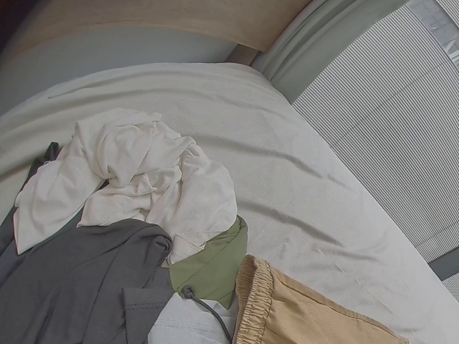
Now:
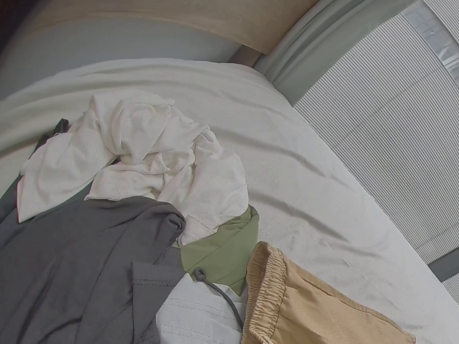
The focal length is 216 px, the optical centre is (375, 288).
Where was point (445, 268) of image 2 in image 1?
[447, 266]
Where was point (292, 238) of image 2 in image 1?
[282, 247]
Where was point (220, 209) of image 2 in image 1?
[207, 224]
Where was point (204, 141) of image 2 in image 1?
[191, 156]
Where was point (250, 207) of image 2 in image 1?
[239, 219]
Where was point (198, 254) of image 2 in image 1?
[186, 272]
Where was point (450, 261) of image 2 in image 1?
[452, 258]
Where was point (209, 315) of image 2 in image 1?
[197, 332]
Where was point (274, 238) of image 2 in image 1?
[264, 248]
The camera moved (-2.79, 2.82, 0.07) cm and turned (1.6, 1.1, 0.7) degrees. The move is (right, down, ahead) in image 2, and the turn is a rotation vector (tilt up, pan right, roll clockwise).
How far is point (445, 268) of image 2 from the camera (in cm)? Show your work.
Match in image 1: (447, 266)
Lens distortion: small
Without the rotation = (447, 266) rotated by (-1.6, -1.1, -0.7) degrees = (442, 271)
Parallax in x = 442 - 445 = -3 px, too small to triangulate
Depth ~ 148.9 cm
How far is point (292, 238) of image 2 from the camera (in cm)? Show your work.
Match in image 1: (282, 247)
Lens distortion: too large to triangulate
Depth ~ 38.4 cm
